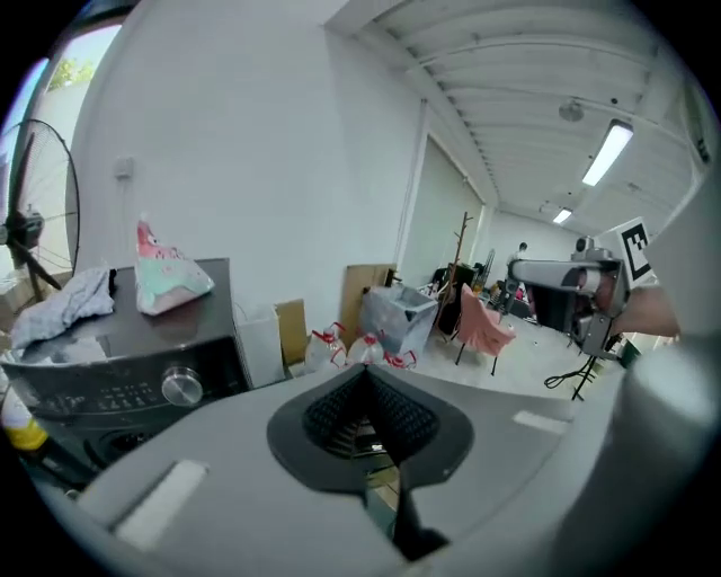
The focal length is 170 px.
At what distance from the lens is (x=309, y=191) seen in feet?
2.861

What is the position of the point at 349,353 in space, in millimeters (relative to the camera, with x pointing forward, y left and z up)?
(1131, 91, -467)

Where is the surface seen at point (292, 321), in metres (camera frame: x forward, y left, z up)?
(1.071, 0.469, -0.238)

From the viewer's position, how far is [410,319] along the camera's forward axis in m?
1.136

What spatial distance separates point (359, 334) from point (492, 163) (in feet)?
10.815

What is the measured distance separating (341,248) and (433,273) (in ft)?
6.745

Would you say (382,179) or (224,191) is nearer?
(224,191)

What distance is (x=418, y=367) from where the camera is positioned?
1.649 m

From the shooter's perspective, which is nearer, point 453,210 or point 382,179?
point 382,179

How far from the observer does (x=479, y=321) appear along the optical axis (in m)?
1.619

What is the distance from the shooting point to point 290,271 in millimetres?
980

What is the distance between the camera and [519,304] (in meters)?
3.388

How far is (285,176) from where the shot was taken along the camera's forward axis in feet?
2.487

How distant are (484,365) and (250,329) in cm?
246.0

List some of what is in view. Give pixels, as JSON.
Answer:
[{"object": "detergent bag", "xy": [167, 276]}, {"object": "crumpled cloth", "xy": [65, 307]}]

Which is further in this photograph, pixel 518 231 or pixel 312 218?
pixel 518 231

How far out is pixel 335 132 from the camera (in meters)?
0.803

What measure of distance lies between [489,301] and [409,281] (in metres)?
2.939
